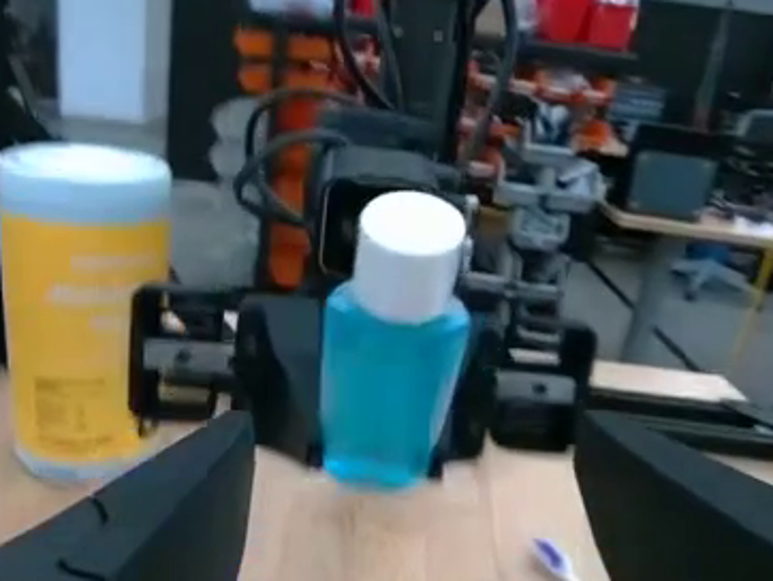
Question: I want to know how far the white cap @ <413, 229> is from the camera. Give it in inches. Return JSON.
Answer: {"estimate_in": 5.8}

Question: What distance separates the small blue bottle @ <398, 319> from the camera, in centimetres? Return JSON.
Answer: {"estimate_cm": 15.6}

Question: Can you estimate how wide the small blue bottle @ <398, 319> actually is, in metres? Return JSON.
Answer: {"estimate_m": 0.034}

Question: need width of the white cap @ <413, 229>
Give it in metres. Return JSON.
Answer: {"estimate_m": 0.022}

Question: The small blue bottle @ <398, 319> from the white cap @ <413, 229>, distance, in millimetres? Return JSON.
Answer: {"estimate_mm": 21}

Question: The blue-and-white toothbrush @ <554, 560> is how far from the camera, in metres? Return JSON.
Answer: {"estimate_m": 0.448}

